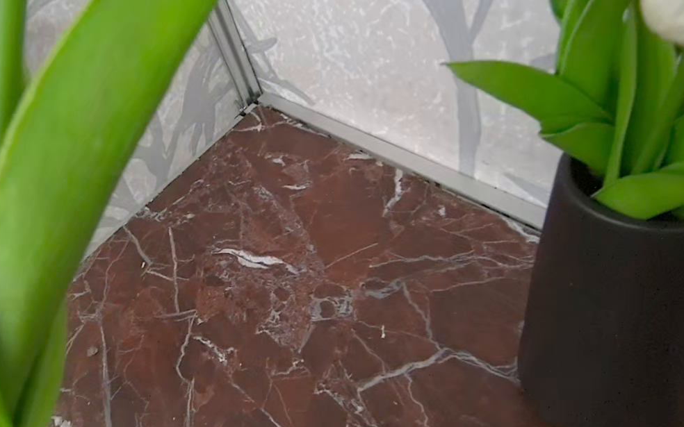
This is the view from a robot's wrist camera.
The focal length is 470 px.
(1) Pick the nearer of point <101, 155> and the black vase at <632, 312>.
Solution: point <101, 155>
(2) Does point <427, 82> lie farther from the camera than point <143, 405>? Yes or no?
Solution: Yes.
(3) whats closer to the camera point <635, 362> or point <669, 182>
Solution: point <669, 182>
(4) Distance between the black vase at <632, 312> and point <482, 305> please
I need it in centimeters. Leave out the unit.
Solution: 19.2
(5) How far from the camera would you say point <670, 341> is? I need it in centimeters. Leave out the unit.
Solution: 28.4
